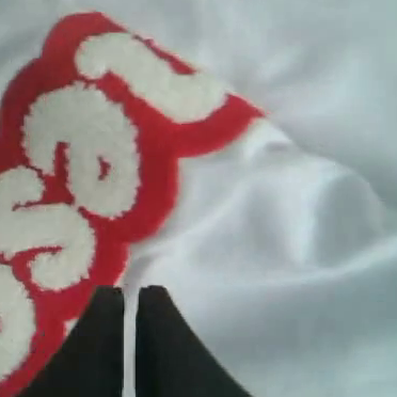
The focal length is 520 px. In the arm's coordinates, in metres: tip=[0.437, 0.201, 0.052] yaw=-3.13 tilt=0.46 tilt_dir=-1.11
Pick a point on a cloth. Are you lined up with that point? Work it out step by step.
Cloth: pixel (344, 211)
Spot straight below the gripper: (164, 278)
Error right in the image ≈ 0.061 m
Error up in the image ≈ 0.025 m
Image right, in the arm's axes = (cos(yaw), sin(yaw)) = (cos(-3.13), sin(-3.13)) = (-1.000, -0.012)
Image up, in the arm's axes = (-sin(yaw), cos(yaw)) = (0.012, -1.000)
Move = error right × image right + error up × image up = 0.061 × (-1.000, -0.012) + 0.025 × (0.012, -1.000) = (-0.061, -0.026) m
New position = tip + move = (0.437, 0.201) + (-0.061, -0.026) = (0.376, 0.175) m
Length of the move = √((-0.061)² + (-0.026)²) = 0.066 m
Lined up (within 0.02 m)? 0.066 ≥ 0.02, so no
